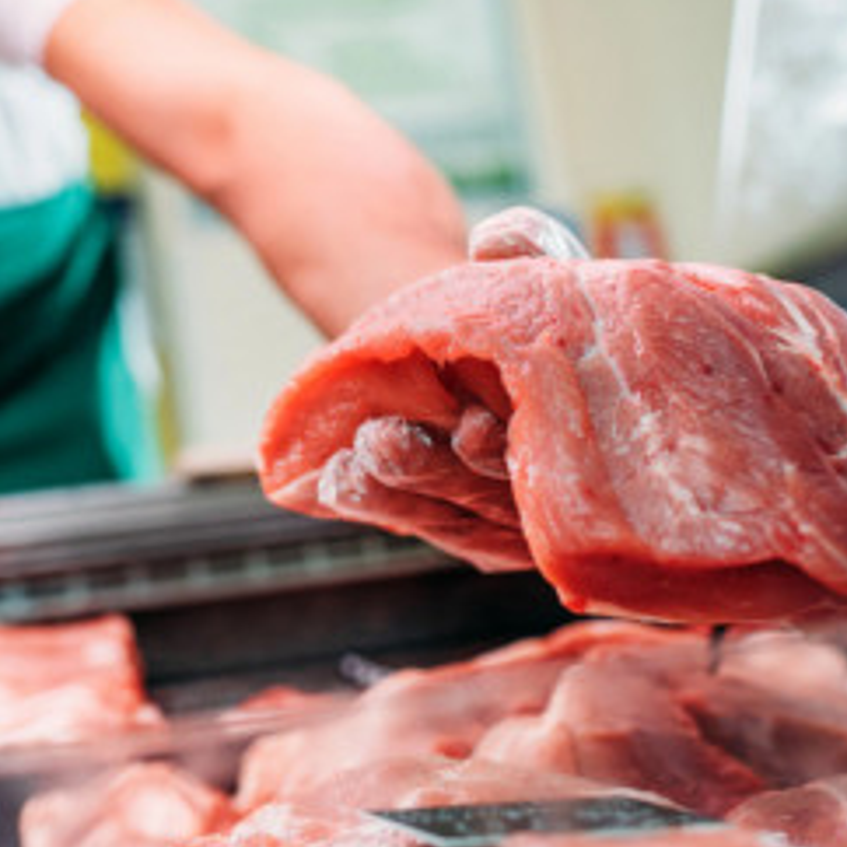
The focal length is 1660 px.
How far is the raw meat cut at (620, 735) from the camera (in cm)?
53.6
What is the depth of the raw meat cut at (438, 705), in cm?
56.8
